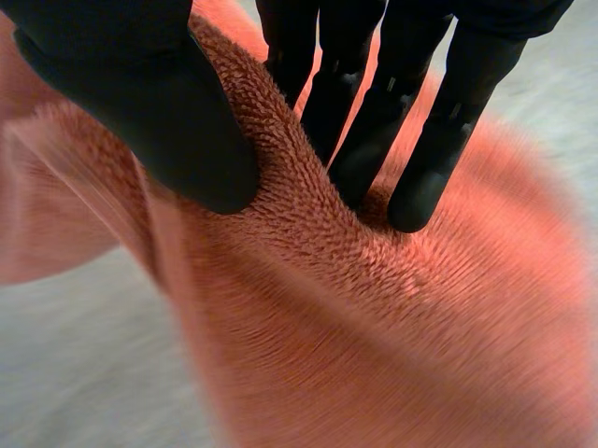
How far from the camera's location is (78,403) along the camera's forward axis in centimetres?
48.3

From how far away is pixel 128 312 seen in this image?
534 mm

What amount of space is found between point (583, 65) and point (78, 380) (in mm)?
1041

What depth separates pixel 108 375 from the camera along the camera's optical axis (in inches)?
19.57

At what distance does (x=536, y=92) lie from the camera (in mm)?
700

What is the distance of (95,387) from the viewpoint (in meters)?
0.491

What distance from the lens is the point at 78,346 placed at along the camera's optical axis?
514 mm

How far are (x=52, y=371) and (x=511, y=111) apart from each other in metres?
0.864

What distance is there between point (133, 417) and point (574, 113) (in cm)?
88.4

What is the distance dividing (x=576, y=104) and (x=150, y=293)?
2.707 ft

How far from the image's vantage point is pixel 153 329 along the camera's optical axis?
0.523 m

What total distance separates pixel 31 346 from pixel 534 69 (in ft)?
3.278

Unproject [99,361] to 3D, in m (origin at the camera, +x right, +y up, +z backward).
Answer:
(-0.272, -0.195, -0.505)

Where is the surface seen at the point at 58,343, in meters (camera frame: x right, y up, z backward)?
(-0.337, -0.173, -0.517)

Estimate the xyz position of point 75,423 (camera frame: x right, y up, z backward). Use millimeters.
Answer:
(-286, -263, -473)

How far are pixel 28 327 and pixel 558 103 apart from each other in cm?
97.4

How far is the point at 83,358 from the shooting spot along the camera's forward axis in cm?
50.7

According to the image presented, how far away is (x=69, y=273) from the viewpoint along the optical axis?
1.842 feet
